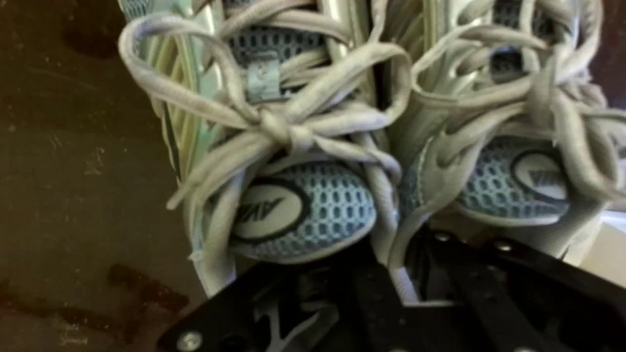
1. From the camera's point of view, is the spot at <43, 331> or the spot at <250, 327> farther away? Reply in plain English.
the spot at <43, 331>
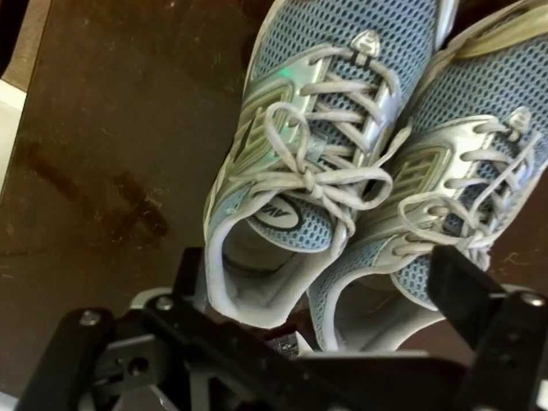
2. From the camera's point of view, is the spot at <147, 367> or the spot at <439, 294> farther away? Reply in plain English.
the spot at <439, 294>
